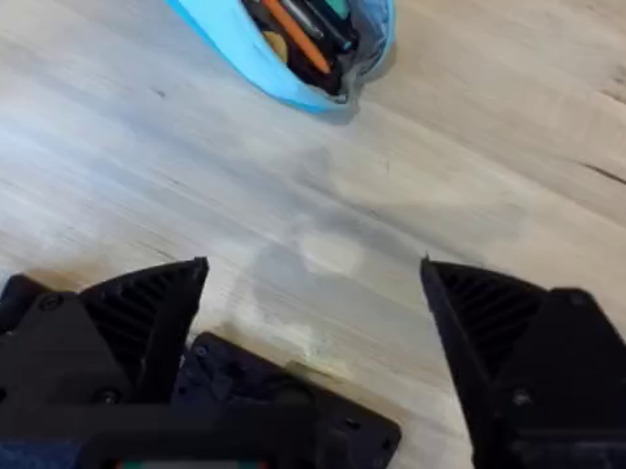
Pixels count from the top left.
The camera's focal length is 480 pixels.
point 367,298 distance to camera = 420 millimeters
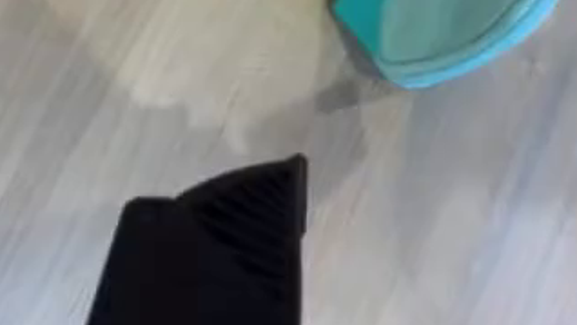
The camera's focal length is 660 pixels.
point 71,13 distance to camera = 238 millimeters
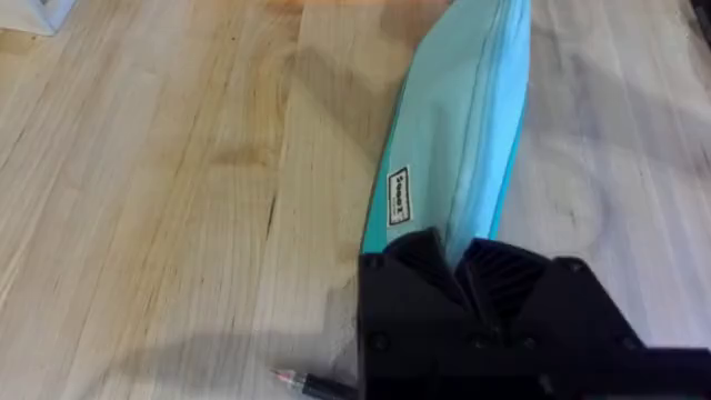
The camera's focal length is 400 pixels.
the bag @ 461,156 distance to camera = 205 millimeters
